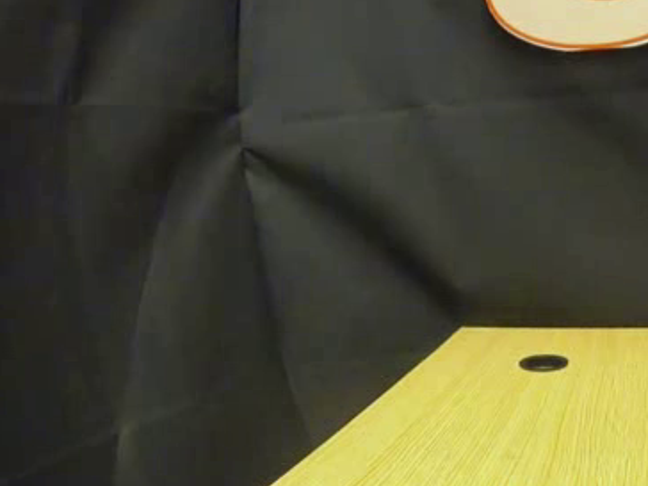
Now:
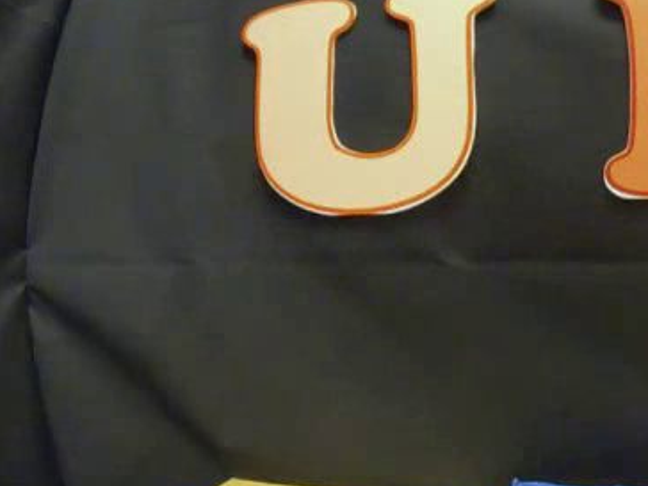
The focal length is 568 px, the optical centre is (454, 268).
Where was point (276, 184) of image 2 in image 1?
[511, 27]
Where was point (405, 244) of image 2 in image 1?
[645, 75]
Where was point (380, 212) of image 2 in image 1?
[622, 46]
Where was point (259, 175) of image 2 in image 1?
[490, 21]
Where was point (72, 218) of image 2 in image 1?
[289, 78]
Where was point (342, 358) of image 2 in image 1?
[592, 193]
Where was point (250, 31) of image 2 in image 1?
out of view
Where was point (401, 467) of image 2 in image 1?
[646, 301]
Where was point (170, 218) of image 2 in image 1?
[401, 69]
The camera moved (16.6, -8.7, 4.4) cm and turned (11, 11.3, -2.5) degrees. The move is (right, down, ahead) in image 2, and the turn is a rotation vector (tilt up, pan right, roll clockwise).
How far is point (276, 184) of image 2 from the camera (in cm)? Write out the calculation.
Same point in image 1: (511, 27)
Lens distortion: too large to triangulate
Depth by eye ≈ 65.6 cm
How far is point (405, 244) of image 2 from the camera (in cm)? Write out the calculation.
Same point in image 1: (645, 75)
Lens distortion: too large to triangulate
Depth by eye ≈ 63.9 cm
